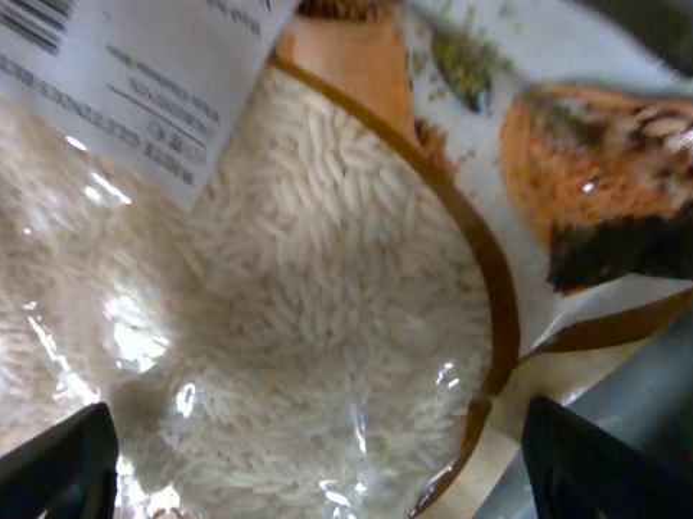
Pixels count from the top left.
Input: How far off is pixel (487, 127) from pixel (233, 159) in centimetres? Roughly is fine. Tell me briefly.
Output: It's about 4 cm.
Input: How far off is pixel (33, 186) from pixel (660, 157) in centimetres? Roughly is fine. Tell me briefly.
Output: It's about 10 cm.
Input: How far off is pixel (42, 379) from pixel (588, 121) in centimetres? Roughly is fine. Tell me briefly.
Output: It's about 11 cm.
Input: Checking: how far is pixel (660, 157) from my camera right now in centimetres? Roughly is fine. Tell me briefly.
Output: Roughly 7 cm from the viewpoint.
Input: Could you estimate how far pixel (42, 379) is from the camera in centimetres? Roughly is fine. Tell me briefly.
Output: It's roughly 9 cm from the lens.
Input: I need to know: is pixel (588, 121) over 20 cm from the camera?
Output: No.
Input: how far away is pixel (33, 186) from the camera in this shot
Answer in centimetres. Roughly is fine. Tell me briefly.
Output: Roughly 8 cm.
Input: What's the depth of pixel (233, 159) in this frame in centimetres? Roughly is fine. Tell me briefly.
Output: Depth: 8 cm.
